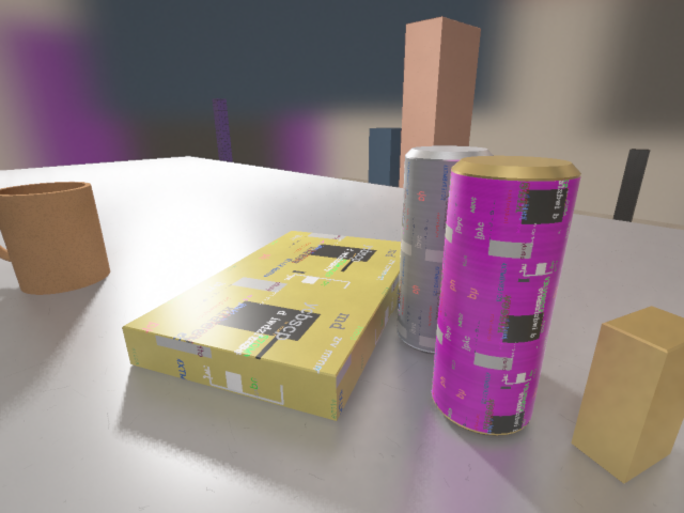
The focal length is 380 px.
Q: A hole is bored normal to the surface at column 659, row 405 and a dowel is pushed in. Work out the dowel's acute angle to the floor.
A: About 0 deg
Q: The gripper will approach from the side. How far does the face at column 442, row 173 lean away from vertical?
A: About 0 deg
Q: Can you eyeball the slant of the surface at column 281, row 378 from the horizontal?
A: About 90 deg
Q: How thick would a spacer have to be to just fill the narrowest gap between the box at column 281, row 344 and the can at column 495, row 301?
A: About 0.044 m
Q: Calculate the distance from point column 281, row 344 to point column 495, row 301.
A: About 0.119 m
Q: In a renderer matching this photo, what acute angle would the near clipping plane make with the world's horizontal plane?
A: About 70 deg
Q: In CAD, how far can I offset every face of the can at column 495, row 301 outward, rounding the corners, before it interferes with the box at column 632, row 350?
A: About 0.019 m
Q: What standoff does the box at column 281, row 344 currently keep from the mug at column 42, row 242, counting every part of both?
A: About 0.145 m
